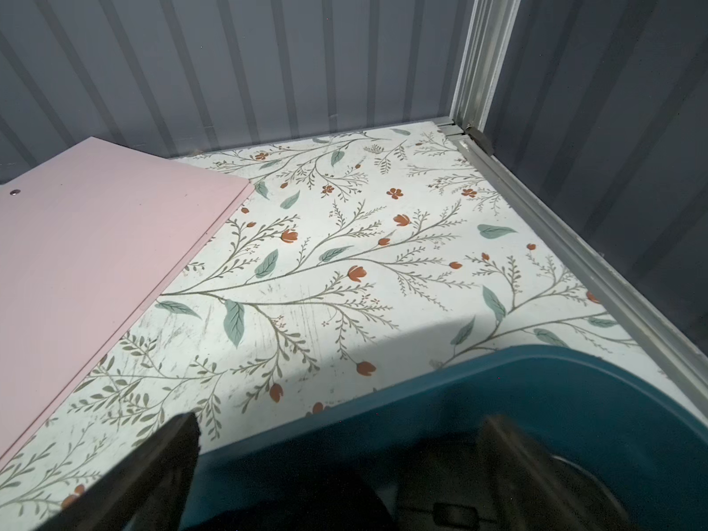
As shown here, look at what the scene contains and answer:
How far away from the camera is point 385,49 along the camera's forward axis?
0.359m

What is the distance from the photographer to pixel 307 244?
26.4 centimetres

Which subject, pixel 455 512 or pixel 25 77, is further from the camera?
pixel 25 77

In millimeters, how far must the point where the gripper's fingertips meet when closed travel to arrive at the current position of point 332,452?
40

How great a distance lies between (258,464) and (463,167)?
326 millimetres

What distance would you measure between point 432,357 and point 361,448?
3.15 inches

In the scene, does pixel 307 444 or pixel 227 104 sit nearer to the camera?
pixel 307 444

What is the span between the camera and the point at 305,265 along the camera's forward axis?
24.8cm

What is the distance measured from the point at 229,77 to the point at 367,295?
29.9 cm

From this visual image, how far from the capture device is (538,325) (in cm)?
21.1

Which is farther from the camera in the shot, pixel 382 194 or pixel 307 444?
pixel 382 194

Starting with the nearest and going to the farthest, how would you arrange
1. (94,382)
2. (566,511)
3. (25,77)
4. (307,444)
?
1. (566,511)
2. (307,444)
3. (94,382)
4. (25,77)

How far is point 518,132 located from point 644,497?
1.130 feet

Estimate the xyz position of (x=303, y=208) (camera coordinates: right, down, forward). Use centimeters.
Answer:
(-5.2, -5.3, 29.6)

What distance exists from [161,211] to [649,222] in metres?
0.431

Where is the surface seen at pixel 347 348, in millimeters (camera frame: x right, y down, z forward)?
(-5, 52, 201)

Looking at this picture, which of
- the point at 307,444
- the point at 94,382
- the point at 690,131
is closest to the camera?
the point at 307,444

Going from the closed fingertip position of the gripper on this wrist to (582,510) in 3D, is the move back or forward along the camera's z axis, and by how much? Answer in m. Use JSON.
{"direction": "back", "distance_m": 0.034}

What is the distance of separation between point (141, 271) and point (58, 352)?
0.235ft

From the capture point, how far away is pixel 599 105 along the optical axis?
10.76 inches

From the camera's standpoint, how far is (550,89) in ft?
1.037

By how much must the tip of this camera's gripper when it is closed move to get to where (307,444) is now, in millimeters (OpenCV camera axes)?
(-15, 15, 18)

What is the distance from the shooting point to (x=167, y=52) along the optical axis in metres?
0.313

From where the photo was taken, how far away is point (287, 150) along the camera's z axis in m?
0.371

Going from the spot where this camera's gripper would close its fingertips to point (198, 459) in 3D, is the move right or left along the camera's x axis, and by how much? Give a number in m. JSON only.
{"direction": "left", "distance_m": 0.051}

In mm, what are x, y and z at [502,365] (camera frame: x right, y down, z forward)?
(62, 39, 128)

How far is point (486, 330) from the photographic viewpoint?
208mm
